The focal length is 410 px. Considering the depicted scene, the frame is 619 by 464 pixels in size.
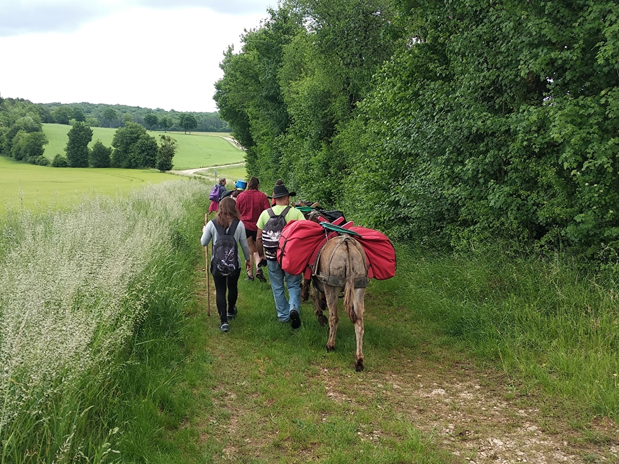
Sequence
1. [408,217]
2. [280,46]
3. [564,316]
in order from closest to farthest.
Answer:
[564,316]
[408,217]
[280,46]

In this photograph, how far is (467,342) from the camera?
5.80 meters

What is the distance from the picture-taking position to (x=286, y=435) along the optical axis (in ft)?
12.6

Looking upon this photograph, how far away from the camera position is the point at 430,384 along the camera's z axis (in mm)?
4912

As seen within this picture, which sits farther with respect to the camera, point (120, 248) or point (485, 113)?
point (485, 113)

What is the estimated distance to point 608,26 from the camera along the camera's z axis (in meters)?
5.30

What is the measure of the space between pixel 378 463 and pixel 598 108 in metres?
5.12

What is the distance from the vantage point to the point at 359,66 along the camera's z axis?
1588 cm

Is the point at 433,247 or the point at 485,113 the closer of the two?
the point at 485,113

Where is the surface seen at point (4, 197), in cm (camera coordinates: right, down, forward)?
(-1428, -163, 1837)

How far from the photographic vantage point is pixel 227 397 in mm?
4552

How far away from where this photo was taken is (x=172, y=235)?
10992mm

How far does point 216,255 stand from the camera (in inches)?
247

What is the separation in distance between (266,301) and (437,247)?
380 cm

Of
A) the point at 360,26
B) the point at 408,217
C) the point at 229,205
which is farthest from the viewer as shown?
the point at 360,26

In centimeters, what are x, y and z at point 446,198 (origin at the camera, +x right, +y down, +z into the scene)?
(263, -64, 796)

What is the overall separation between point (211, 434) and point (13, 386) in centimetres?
177

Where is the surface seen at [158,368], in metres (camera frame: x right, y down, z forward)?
(-1.78, 1.61, 4.71)

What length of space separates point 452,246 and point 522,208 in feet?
6.50

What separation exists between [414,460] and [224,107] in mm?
40789

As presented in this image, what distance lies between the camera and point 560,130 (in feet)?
18.4

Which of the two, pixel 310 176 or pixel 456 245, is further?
pixel 310 176

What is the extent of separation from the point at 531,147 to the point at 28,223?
9211mm
